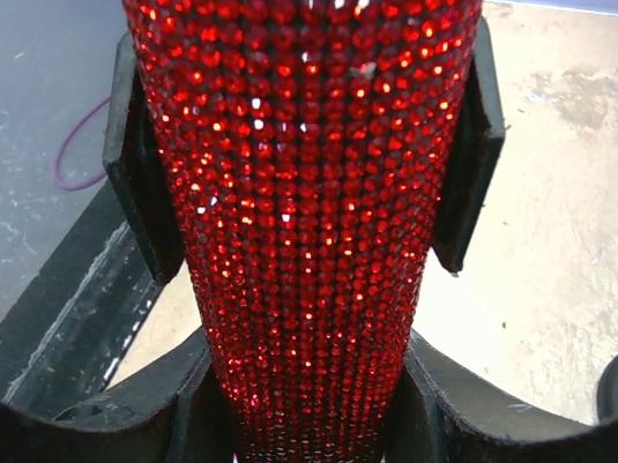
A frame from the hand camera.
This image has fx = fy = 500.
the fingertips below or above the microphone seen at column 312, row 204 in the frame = below
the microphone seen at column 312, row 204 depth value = 6 cm
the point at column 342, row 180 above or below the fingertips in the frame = above
